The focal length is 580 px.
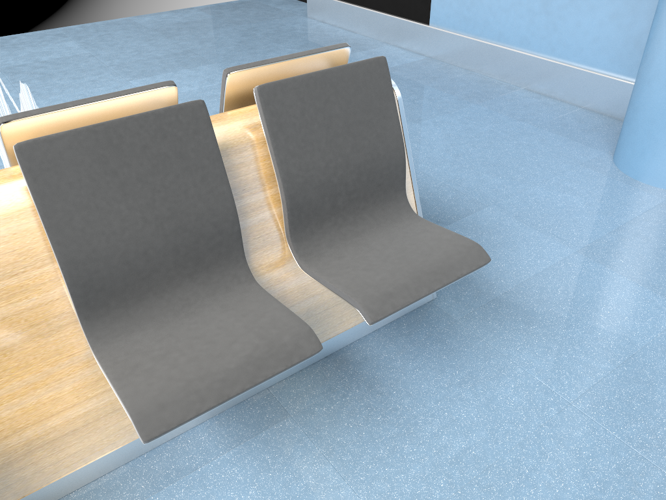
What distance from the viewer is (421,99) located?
13.3 ft

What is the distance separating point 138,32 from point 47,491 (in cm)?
506

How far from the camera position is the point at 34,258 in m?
1.46

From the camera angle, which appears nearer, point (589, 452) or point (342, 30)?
point (589, 452)

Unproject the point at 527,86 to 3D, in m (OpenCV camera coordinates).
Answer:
(1.41, -1.19, 4.19)

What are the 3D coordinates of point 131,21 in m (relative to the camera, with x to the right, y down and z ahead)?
(-2.11, -2.38, 6.01)

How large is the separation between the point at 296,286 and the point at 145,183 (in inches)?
24.2

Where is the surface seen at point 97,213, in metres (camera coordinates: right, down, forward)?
(-0.60, -0.09, 1.46)

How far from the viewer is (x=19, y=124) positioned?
150 centimetres

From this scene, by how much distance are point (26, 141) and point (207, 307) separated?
0.62m

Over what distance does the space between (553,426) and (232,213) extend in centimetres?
116

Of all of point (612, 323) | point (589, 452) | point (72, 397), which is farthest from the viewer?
point (612, 323)

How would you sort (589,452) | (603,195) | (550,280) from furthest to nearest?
1. (603,195)
2. (550,280)
3. (589,452)

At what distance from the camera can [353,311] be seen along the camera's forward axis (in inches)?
80.8

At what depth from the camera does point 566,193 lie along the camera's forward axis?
294 cm

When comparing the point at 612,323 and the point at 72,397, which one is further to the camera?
the point at 612,323

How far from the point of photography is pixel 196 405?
4.41ft

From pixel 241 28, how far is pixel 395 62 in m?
1.85

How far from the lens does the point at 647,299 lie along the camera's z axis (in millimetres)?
2247

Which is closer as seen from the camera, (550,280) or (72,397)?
(72,397)

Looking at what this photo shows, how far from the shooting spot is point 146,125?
1502mm

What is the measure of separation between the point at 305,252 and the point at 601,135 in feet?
8.22

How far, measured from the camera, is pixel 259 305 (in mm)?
1638
